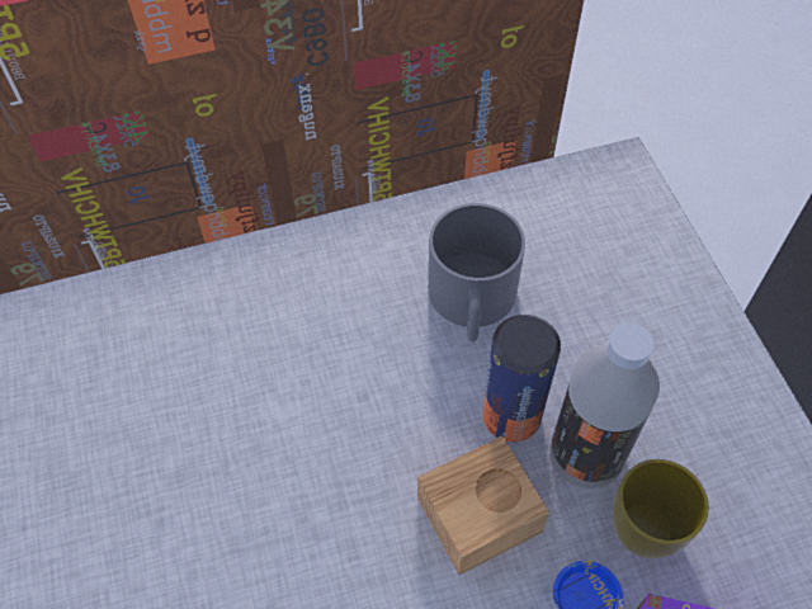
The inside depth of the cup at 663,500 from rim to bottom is 3 in.
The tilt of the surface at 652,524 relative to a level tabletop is 0 degrees.
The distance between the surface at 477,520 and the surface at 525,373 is 5 in.
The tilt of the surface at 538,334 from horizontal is 0 degrees.
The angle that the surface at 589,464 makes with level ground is 90 degrees.
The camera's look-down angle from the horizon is 58 degrees.
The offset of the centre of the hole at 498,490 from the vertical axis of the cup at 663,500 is 5 in.
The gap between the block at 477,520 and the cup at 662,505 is 2 in.
